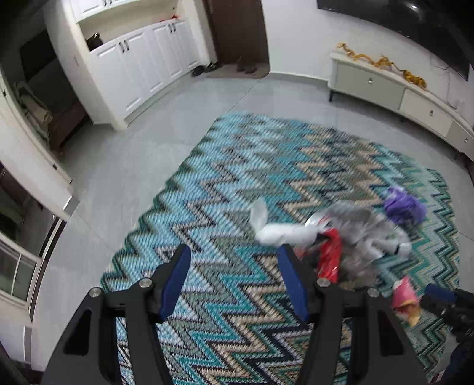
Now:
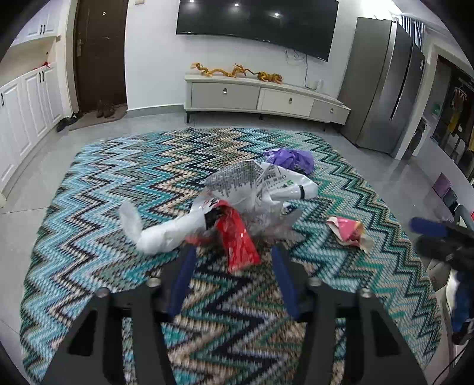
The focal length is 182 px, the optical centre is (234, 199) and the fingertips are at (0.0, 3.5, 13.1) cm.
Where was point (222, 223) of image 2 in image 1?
[326, 246]
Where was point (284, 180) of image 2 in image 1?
[390, 233]
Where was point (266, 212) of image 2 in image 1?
[361, 254]
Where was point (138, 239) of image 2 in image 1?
[260, 230]
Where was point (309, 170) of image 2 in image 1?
[419, 220]
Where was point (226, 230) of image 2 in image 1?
[326, 253]
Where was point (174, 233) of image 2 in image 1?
[288, 236]
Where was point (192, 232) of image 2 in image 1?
[302, 242]
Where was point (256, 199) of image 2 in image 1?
[361, 239]
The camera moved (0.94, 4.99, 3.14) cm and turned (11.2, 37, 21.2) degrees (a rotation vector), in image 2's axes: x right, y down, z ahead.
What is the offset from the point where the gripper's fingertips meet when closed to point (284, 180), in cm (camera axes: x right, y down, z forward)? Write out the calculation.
Same point in image 1: (390, 233)
Lens distortion: too large to triangulate
Estimated depth ≈ 18.5 cm
Right of the camera = (x - centre x) × depth / focal length = (284 - 234) × 18.5 / 182 = 5.1 cm
Down from the camera = (y - centre y) × depth / focal length = (180 - 199) × 18.5 / 182 = -1.9 cm
From the fingertips = (right, down, depth) - fingertips = (5.1, -1.9, 18.5) - (0.0, 3.5, 13.1) = (5.1, -5.4, 5.4) cm
Would the fingertips close on that exact spot? no
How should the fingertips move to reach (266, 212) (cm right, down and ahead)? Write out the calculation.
Same point in image 1: (361, 254)
Lens distortion: large, but it has little effect on this depth
Corrected for the turn = (361, 254) rotated by (-11.2, -37, -21.2) degrees = (247, 256)
Shift in y = 256 - 212 = 44 px
Pixels from centre = 256 - 199 = 57 px
Depth = (focal length × move down - pixels from centre × move ahead) / shift = (182 × 4.99 - 57 × 3.14) / 44 = (908.18 - 178.98) / 44 = 729.2 / 44 = 16.6 cm
Right of the camera = (x - centre x) × depth / focal length = (266 - 234) × 16.6 / 182 = 2.9 cm
Down from the camera = (y - centre y) × depth / focal length = (212 - 199) × 16.6 / 182 = 1.2 cm
From the fingertips = (right, down, depth) - fingertips = (2.9, 1.2, 16.6) - (0.0, 3.5, 13.1) = (2.9, -2.3, 3.5) cm
Would the fingertips close on that exact spot? no
